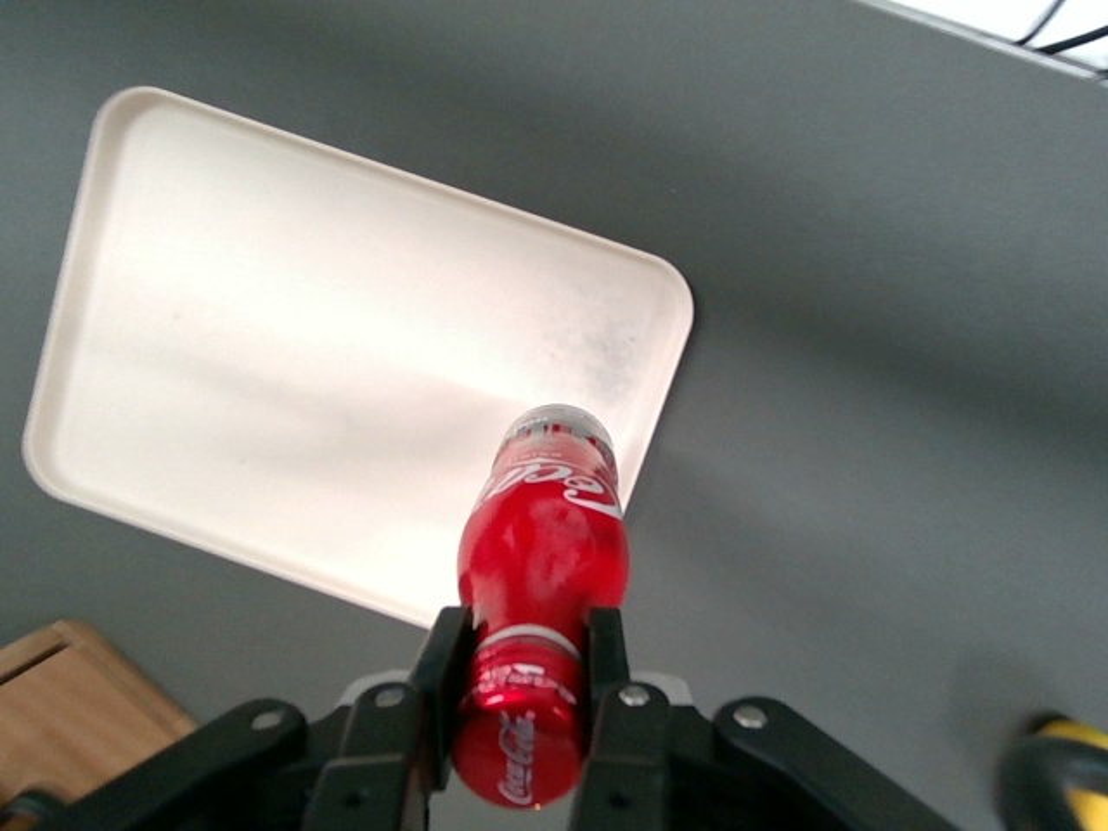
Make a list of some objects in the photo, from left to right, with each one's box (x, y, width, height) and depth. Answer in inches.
1. brown wooden box: [0, 622, 194, 183]; 16.2 in
2. white rectangular tray: [24, 88, 668, 537]; 16.7 in

